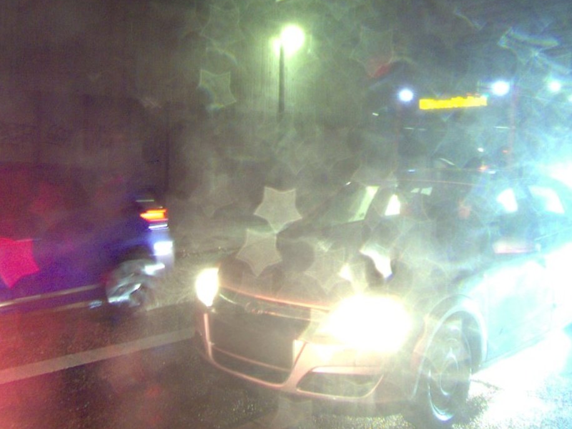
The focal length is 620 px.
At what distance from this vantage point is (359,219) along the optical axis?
5619 millimetres

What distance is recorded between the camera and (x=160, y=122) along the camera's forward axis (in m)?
13.6

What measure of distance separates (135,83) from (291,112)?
5245mm

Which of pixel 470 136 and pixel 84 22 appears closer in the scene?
pixel 84 22

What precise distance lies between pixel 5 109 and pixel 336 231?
8.48 metres

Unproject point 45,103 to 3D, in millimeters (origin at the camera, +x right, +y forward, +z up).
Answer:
(-4621, 11379, 2044)

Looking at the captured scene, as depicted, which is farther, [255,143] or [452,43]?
[452,43]

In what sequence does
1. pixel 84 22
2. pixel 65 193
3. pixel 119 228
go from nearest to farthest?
pixel 65 193
pixel 119 228
pixel 84 22

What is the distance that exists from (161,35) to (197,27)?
1116mm

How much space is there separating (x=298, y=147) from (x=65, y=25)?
7576mm

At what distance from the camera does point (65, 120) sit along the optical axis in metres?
11.7

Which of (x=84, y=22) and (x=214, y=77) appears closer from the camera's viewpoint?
(x=84, y=22)

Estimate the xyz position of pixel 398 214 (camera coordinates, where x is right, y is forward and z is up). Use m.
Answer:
(0.99, 5.77, 0.01)

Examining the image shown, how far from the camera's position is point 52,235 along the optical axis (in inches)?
205

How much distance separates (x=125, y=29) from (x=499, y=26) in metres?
11.9

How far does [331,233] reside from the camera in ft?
15.2

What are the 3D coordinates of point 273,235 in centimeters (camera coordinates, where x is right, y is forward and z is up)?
(-10, 472, -15)

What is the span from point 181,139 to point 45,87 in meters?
3.55

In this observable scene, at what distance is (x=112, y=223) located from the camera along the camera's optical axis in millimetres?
5711

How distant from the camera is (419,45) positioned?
2176cm

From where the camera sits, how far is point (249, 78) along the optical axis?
15.6 m

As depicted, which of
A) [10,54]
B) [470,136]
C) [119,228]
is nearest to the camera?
[119,228]

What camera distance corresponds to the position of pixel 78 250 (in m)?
5.42
